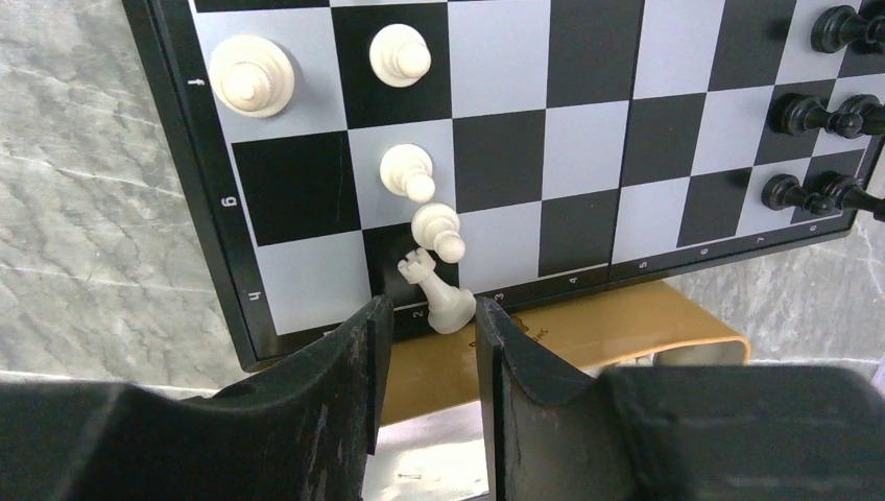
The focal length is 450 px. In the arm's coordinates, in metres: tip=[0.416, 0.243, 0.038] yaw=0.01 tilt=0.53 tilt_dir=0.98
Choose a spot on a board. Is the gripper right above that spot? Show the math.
Board: pixel (581, 112)
Where the gripper would land: (430, 299)
Error right in the picture ~ 0.056 m
Error up in the picture ~ 0.057 m
Picture right, in the arm's axes = (cos(yaw), sin(yaw)) = (cos(0.01), sin(0.01)) = (1.000, 0.010)
Picture up, in the arm's axes = (-sin(yaw), cos(yaw)) = (-0.010, 1.000)
Move = error right * picture right + error up * picture up = 0.056 * (1.000, 0.010) + 0.057 * (-0.010, 1.000) = (0.055, 0.058) m
Target = tip + move = (0.416, 0.243) + (0.055, 0.058) = (0.471, 0.301) m
Length of the move = sqrt(0.055**2 + 0.058**2) = 0.080 m
Lined up (within 0.02 m)? 0.080 >= 0.02, so no
